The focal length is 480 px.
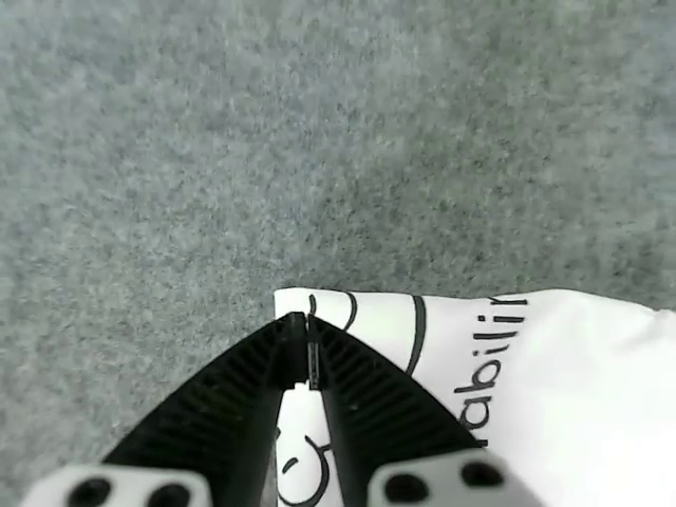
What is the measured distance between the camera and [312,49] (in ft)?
0.58

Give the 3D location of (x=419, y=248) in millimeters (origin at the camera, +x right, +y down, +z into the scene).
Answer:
(36, 0, 184)

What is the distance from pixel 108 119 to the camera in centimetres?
16.7

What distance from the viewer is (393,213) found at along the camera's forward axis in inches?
7.18

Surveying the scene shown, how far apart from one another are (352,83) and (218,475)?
0.14 meters

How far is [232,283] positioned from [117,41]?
0.305ft

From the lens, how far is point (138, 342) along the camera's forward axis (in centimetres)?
17.0

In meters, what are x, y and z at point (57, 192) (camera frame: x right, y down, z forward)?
(-0.092, -0.019, 0.165)

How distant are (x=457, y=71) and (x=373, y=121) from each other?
0.04 meters

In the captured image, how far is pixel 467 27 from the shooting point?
186mm

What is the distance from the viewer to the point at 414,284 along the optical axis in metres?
0.18

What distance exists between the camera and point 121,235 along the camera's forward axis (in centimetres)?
16.8

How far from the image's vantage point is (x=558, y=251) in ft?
0.63

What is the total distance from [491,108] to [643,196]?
0.245ft

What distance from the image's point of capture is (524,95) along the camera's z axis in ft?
0.62

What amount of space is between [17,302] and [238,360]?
0.335 ft

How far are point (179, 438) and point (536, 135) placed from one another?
17.0cm

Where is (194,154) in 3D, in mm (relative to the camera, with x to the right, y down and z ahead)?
(-46, -33, 171)
